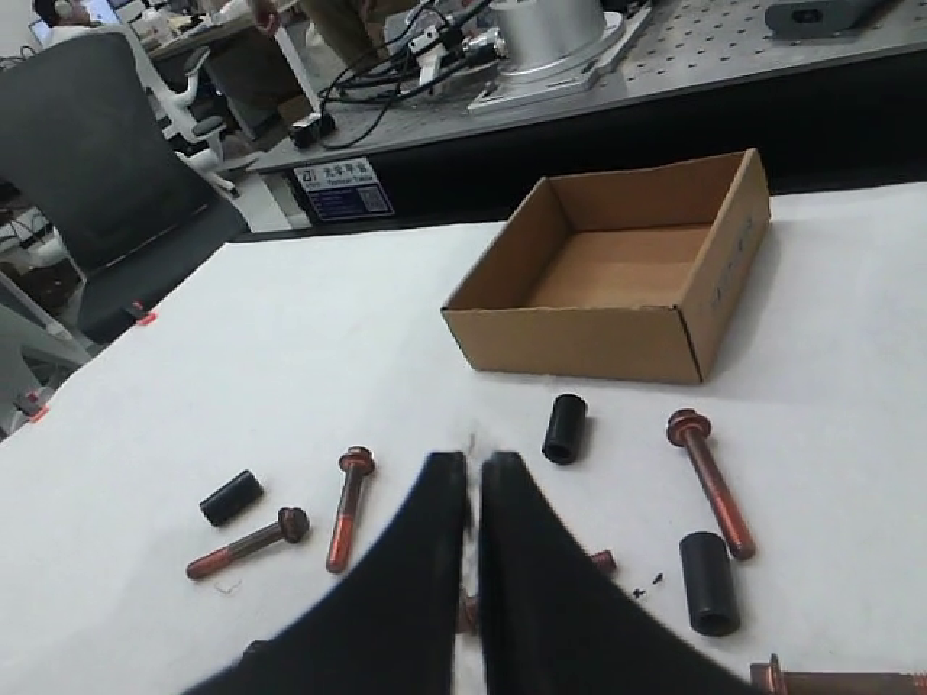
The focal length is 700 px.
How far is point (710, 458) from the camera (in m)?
0.31
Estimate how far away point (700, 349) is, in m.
0.35
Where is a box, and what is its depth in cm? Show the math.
Position in the image: (578, 343)
Edges: (444, 306), (752, 262)
Apparent size = sqrt((752 - 444)**2 + (306 - 262)**2) = 311 px
True size ~ 18.3 cm
Depth = focal length * true size / apparent size = 700 * 18.3 / 311 = 41.2 cm
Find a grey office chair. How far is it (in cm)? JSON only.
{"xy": [102, 146], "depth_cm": 185.8}
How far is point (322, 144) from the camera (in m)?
0.79
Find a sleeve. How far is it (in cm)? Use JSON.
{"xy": [564, 430], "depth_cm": 35.4}
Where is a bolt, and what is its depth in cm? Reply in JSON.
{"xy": [709, 482], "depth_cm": 30.3}
